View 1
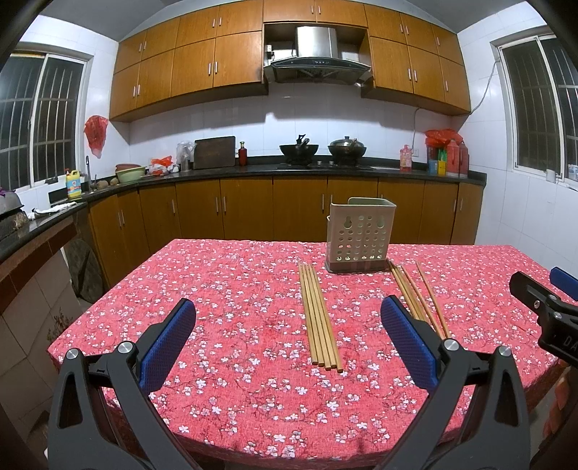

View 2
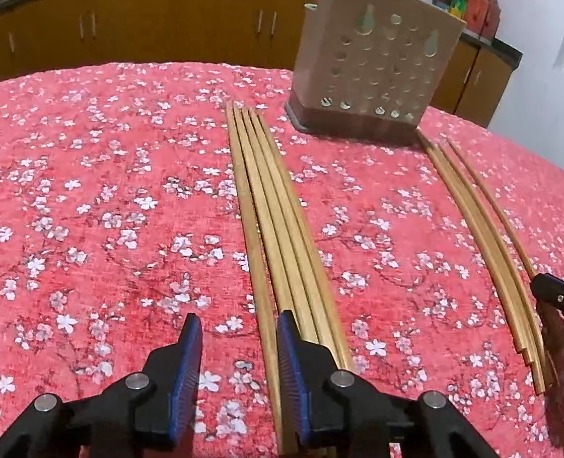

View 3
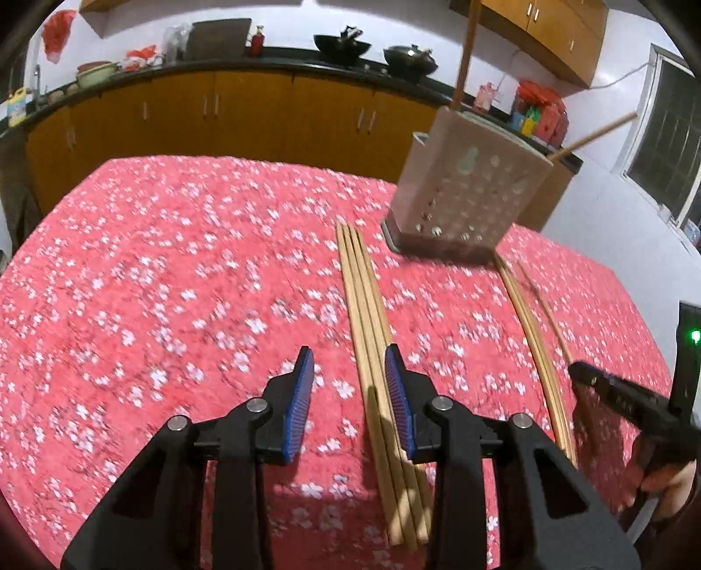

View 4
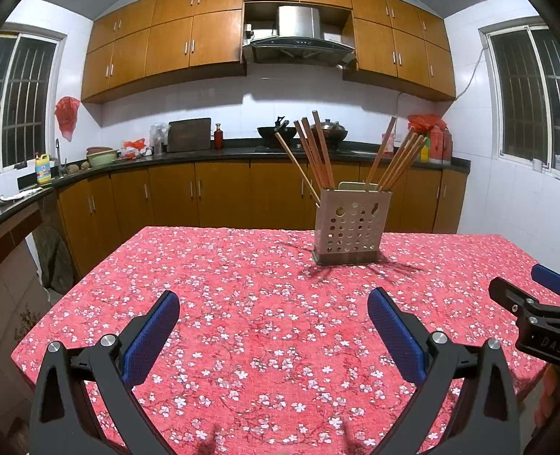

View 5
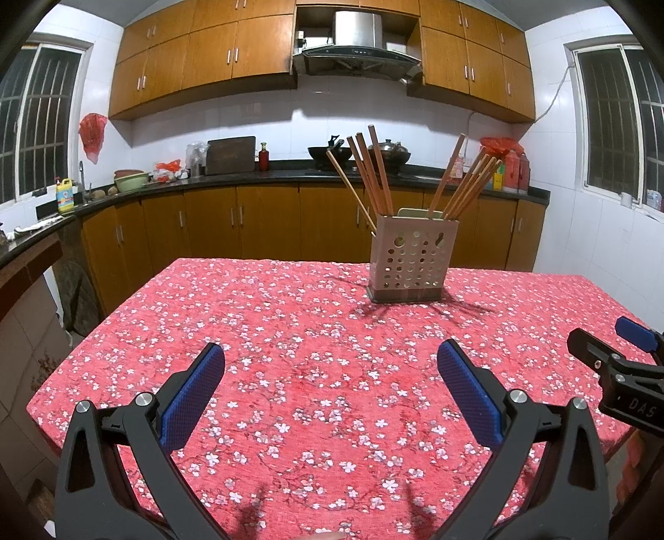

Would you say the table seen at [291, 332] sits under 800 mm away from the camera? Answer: yep
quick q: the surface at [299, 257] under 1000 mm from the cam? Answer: nope
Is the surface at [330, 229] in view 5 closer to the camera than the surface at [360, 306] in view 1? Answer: nope
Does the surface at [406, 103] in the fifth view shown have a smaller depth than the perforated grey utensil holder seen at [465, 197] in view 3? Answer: nope
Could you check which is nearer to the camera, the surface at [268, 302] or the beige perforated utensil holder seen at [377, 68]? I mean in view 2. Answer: the surface at [268, 302]
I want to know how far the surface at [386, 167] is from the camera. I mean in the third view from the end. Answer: about 1337 mm
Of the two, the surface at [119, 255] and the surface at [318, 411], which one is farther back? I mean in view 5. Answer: the surface at [119, 255]
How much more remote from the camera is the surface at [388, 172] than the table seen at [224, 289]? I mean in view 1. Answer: about 1109 mm
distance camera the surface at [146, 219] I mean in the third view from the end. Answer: about 208 mm
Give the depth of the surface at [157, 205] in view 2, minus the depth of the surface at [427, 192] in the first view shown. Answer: -1337 mm
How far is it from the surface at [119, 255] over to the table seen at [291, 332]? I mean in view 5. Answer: about 1551 mm
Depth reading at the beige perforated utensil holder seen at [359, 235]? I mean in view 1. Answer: about 422 mm
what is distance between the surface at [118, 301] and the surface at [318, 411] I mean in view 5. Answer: about 1648 mm
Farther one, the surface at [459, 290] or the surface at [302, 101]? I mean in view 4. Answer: the surface at [302, 101]
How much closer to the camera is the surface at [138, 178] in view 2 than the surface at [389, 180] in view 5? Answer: 1251 mm
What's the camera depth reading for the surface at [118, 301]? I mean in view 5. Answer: about 1190 mm
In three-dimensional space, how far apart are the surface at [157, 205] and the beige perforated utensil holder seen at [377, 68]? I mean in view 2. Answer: about 201 mm
